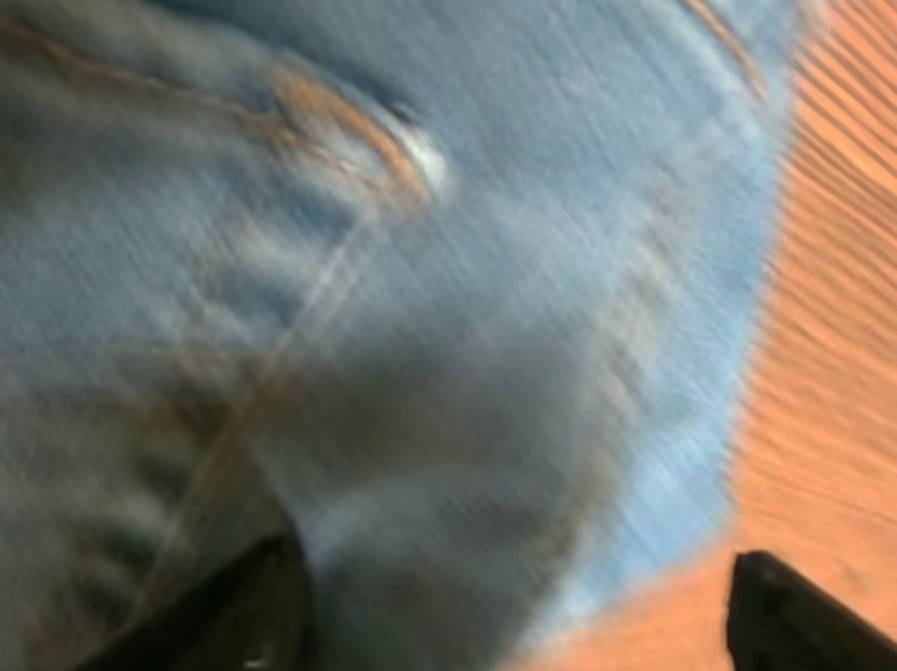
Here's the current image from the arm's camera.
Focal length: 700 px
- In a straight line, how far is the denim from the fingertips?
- 6.5 centimeters
